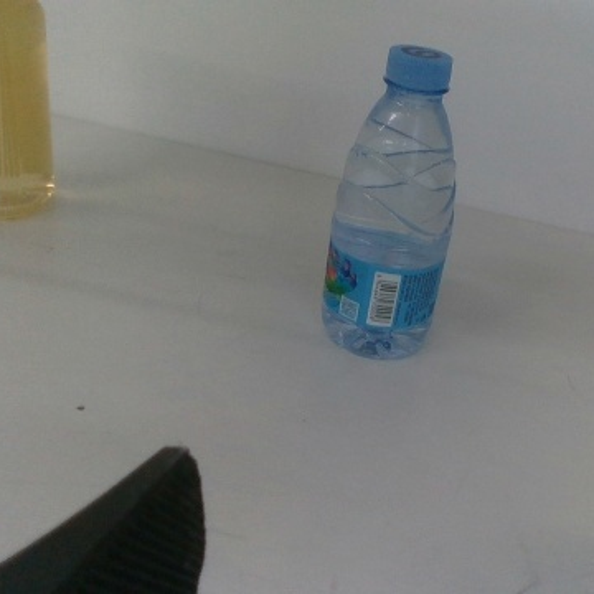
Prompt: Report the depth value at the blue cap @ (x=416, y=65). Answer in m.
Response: 0.350

